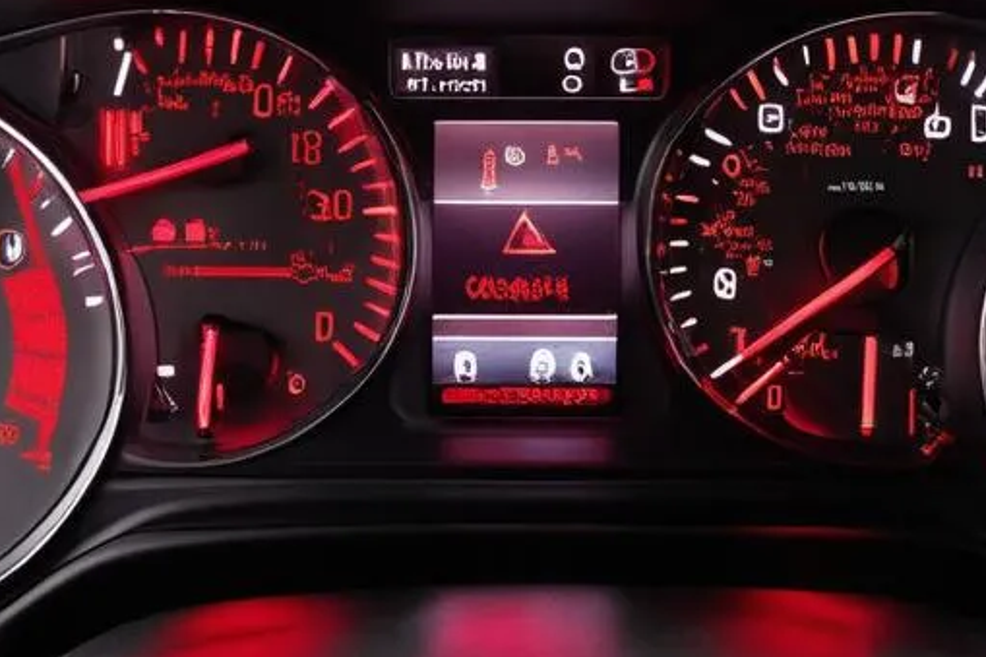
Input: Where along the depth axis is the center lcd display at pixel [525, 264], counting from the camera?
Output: I'd say 659 mm.
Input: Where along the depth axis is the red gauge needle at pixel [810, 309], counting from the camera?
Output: I'd say 652 mm.
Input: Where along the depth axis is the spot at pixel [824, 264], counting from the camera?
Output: I'd say 654 mm.
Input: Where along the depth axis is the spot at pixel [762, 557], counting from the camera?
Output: I'd say 626 mm.
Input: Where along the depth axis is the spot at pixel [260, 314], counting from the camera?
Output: I'd say 659 mm.
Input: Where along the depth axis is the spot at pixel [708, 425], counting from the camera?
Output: I'd say 648 mm.
